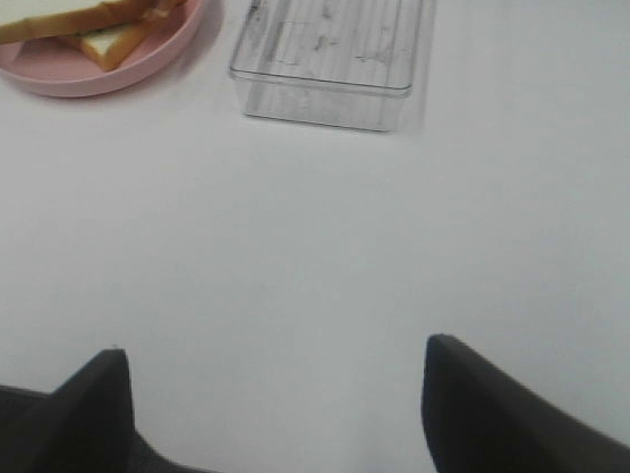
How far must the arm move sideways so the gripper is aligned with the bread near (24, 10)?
182 mm to the left
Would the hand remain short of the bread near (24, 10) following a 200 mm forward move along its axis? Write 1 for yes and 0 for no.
1
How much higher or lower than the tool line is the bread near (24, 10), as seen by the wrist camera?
76 mm up
